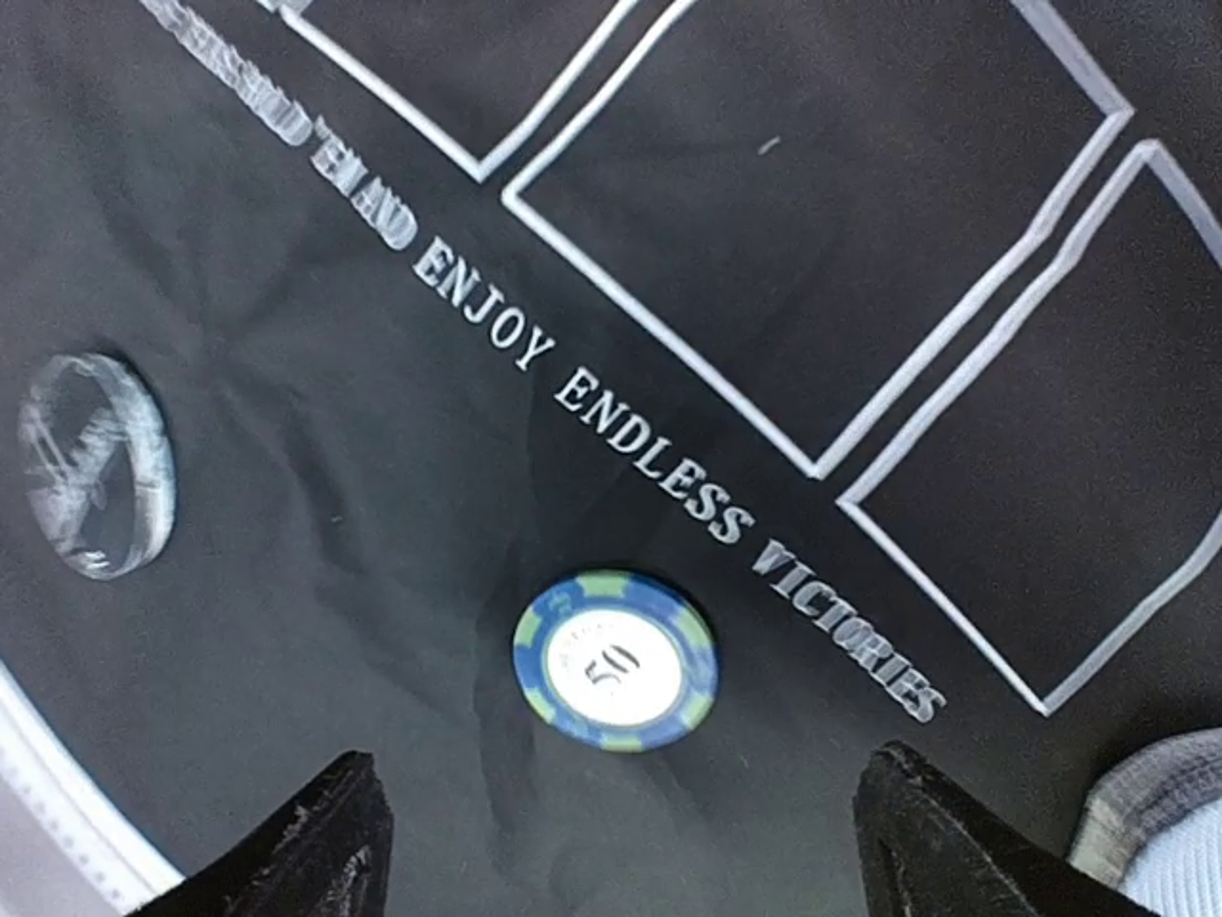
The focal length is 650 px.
Q1. How far off is the blue-and-white chip at (613,650) from whoever took this picture?
A1. It's about 12.1cm away.

Q2. I'm about to grab the blue-and-white chip at (613,650). How wide is it?
A2. roughly 3.9cm

